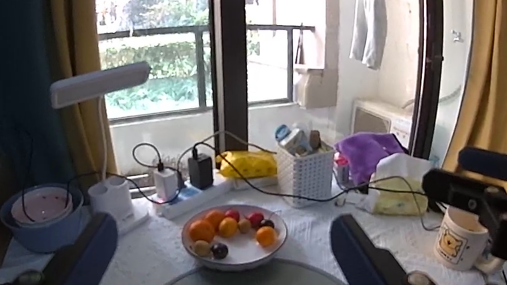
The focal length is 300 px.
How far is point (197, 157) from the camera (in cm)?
63.7
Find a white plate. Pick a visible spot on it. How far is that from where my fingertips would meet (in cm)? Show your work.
Where the fingertips would meet: pixel (220, 216), depth ≈ 13.1 cm
White plate: pixel (241, 246), depth ≈ 48.2 cm
Ahead = object depth - fingertip depth = 48.2 - 13.1 = 35.1 cm
Right of the fingertips ≈ 3.4 cm
Down from the fingertips ≈ 14.9 cm
Total distance = √(ahead² + right² + down²) = √(35.1² + 3.4² + 14.9²) = 38.3 cm
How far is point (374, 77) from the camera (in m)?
2.356
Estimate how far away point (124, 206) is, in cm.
57.8
